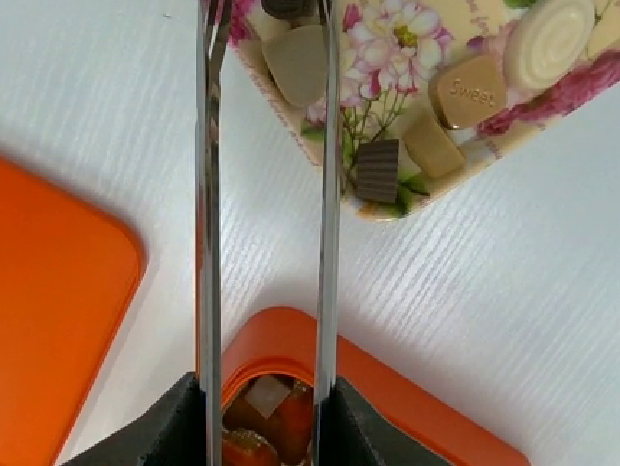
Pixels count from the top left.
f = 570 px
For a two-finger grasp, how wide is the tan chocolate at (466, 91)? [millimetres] ~28 millimetres.
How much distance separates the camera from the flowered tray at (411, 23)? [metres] ~0.219 metres.
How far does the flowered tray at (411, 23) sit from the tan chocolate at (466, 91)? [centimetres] ~3.4 centimetres.
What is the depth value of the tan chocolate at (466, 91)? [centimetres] ~22.0 centimetres.
